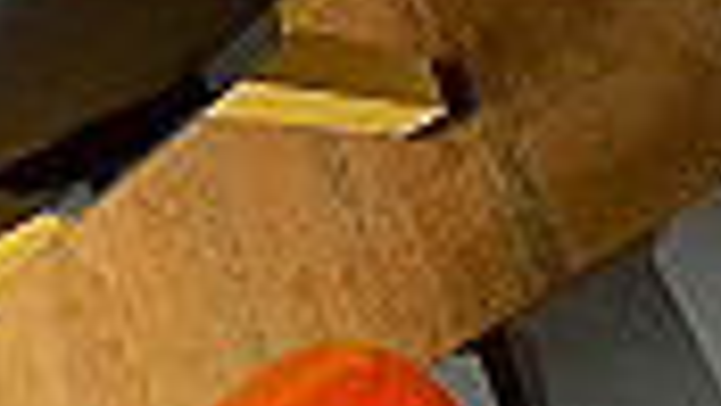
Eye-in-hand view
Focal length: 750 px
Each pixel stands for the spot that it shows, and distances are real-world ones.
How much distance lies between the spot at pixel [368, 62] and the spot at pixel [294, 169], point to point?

0.42 metres

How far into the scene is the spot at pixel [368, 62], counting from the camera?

0.88 metres

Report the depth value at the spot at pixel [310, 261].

1.25 metres

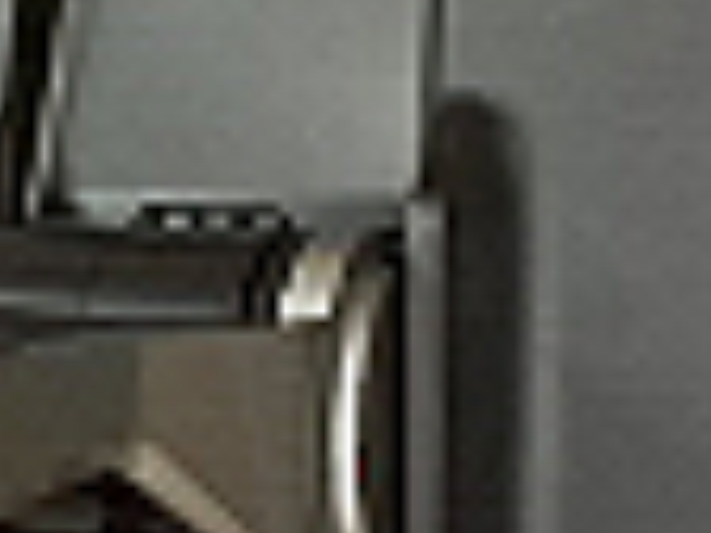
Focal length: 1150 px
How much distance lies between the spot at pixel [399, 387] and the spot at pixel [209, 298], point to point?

0.07 metres

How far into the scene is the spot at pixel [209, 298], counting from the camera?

0.36 metres

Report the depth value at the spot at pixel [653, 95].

0.42 metres

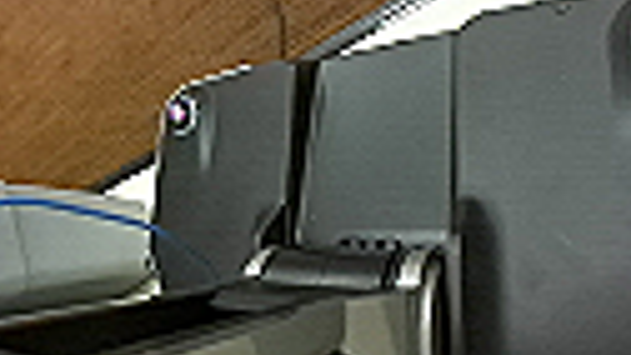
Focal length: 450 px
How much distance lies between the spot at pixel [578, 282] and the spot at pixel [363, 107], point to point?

0.29 metres

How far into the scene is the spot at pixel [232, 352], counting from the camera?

0.20 metres

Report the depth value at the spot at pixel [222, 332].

0.20 metres

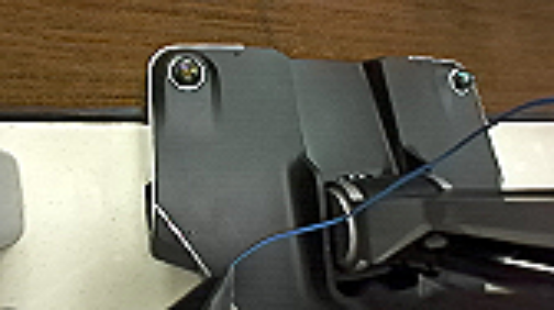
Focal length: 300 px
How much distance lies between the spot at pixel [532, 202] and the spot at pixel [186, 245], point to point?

0.37 metres

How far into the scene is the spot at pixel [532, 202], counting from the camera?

0.23 metres

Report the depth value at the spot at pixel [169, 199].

0.41 metres

